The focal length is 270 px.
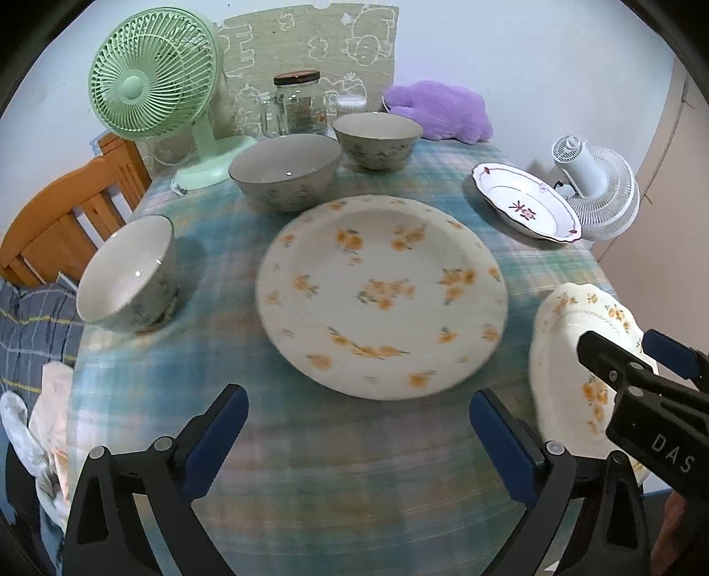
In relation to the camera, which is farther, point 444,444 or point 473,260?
point 473,260

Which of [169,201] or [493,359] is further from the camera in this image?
[169,201]

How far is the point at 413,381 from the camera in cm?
16.5

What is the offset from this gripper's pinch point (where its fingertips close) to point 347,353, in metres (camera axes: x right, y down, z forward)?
(-0.007, -0.005, 0.051)

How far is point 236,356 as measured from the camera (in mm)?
206

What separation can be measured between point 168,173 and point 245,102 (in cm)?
20.7

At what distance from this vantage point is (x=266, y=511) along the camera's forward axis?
143 millimetres

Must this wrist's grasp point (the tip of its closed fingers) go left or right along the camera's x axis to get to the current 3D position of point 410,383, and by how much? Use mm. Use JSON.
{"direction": "right", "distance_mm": 33}

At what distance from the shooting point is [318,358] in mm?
173

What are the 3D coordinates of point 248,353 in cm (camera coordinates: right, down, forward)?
(-8.9, 3.6, 20.9)

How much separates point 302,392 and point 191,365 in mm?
104

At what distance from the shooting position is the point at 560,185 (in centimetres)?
48.4

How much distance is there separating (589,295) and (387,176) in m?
0.300

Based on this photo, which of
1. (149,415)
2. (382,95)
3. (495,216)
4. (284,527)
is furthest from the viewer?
(382,95)

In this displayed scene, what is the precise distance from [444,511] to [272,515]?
0.120 meters

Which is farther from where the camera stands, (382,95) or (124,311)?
(382,95)

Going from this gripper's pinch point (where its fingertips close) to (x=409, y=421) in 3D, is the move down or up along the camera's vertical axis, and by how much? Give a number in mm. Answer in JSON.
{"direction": "down", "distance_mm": 46}

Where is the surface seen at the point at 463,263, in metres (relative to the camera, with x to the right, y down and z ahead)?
(0.096, -0.041, 0.230)

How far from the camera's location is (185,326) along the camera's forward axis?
220 millimetres

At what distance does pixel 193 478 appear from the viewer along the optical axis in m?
0.057

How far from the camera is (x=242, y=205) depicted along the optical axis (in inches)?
12.39

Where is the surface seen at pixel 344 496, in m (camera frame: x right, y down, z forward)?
(-0.009, 0.127, 0.153)

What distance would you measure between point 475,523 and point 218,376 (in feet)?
0.754

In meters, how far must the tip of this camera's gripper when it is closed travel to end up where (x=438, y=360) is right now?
0.069

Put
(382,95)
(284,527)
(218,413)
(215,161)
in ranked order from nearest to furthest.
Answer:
(218,413)
(284,527)
(215,161)
(382,95)

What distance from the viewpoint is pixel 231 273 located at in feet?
0.830

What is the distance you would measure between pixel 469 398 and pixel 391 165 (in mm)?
302
